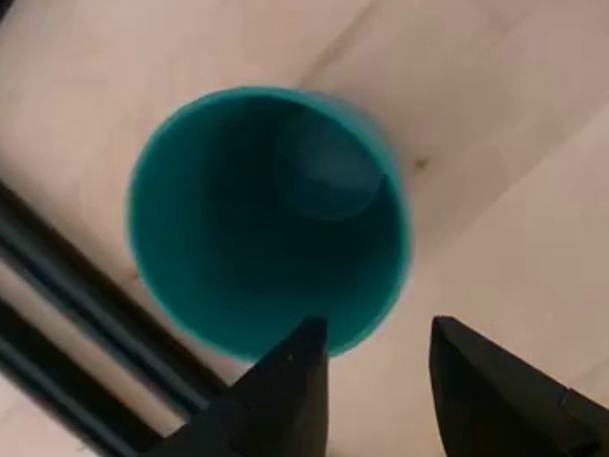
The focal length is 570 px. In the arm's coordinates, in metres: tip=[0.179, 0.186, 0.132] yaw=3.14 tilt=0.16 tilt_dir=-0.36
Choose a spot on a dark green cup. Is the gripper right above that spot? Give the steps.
Dark green cup: pixel (267, 221)
Going straight down, the gripper lands at: (407, 197)
Gap right in the image ~ -0.056 m
Gap up in the image ~ -0.008 m
Image right, in the arm's axes = (cos(yaw), sin(yaw)) = (cos(3.14), sin(3.14)) = (-1.000, 0.002)
Image up, in the arm's axes = (-sin(yaw), cos(yaw)) = (-0.002, -1.000)
Move = gap right * image right + gap up * image up = -0.056 * (-1.000, 0.002) + (-0.008) * (-0.002, -1.000) = (0.056, 0.008) m
Goal = tip + move = (0.179, 0.186) + (0.056, 0.008) = (0.235, 0.194) m
Length of the move = sqrt(0.056**2 + 0.008**2) = 0.057 m
Lined up (within 0.02 m)? 0.057 >= 0.02, so no
